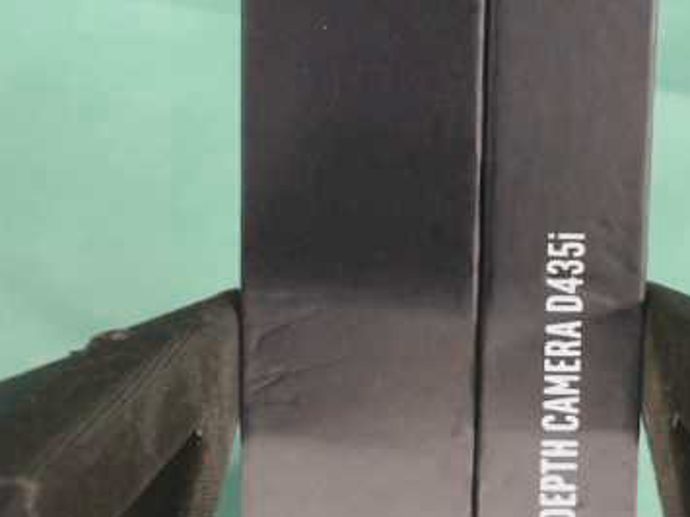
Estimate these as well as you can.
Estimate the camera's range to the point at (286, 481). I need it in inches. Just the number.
6.1
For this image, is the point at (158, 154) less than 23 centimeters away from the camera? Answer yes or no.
No.
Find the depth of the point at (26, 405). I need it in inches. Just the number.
4.5
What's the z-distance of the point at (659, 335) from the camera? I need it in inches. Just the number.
5.7
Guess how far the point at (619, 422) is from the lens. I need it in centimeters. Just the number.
15.0
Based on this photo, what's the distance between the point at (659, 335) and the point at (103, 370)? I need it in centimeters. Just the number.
6.4
